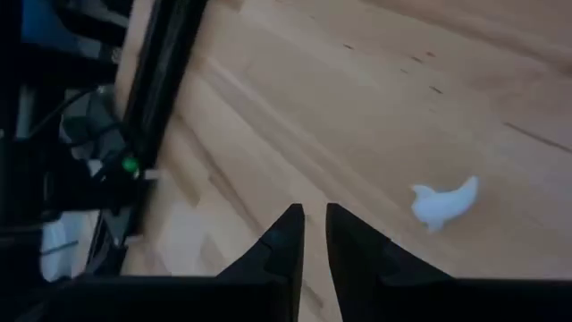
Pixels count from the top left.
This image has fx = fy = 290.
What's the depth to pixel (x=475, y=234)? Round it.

0.13 m.

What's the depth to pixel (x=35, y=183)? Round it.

0.29 m.

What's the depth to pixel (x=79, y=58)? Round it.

0.64 m.

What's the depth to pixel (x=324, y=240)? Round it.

0.19 m.

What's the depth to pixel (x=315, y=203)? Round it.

0.19 m.

